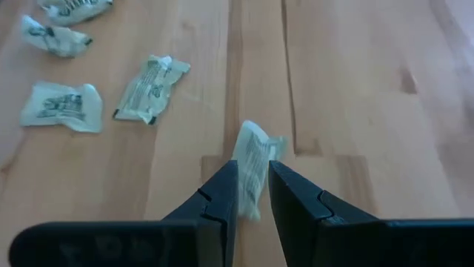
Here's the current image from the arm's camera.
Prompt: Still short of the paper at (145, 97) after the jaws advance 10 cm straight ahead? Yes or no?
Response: No

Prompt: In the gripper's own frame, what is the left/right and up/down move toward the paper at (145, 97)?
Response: Left: 2.8 in and up: 0.8 in

